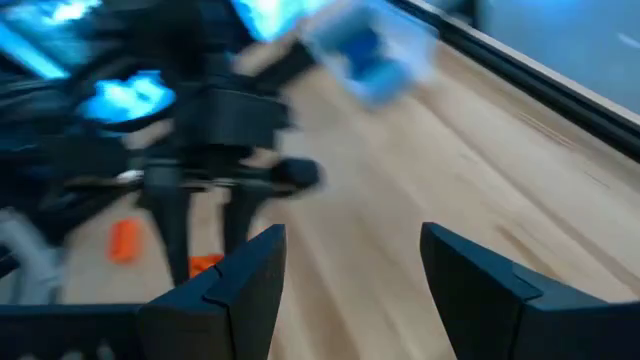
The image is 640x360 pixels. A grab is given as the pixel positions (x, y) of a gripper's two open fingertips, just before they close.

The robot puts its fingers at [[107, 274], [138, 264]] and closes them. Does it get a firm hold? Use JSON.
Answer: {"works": false, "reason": "misses"}

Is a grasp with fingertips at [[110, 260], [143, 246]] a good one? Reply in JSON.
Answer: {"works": true}

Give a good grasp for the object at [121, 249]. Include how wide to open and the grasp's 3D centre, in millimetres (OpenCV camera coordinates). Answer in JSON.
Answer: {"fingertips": [[108, 259], [150, 220]], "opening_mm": 88, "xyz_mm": [-319, 96, 521]}

